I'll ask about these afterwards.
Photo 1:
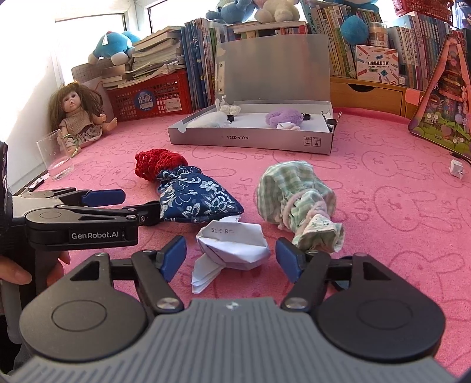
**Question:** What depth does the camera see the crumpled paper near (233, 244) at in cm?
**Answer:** About 13.8 centimeters

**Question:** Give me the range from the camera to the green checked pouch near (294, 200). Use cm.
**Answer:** About 16.6 centimeters

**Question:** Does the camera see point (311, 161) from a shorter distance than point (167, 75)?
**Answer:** Yep

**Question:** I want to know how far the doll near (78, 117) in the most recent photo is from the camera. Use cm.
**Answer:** About 54.0 centimeters

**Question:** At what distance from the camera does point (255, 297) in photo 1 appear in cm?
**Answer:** About 14.5 centimeters

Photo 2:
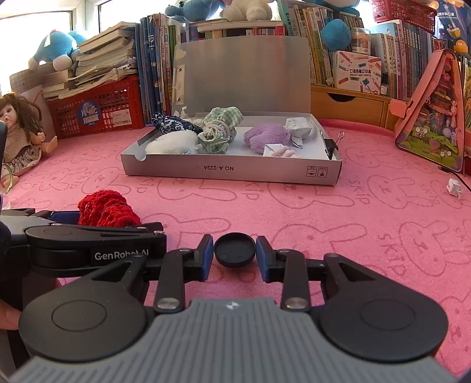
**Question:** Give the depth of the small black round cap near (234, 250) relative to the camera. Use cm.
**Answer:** About 15.6 centimeters

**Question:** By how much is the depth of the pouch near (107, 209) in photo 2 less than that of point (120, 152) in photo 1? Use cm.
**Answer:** 27.6 centimeters

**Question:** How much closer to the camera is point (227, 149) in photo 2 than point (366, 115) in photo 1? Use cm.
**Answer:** 9.5 centimeters

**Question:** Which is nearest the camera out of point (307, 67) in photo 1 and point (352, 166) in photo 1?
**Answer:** Point (352, 166) in photo 1

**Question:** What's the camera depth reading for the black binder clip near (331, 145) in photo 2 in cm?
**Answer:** About 27.8 centimeters

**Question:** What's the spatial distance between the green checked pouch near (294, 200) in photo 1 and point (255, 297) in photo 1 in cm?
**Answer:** About 7.9 centimeters

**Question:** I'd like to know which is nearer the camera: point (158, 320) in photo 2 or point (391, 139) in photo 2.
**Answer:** Point (158, 320) in photo 2

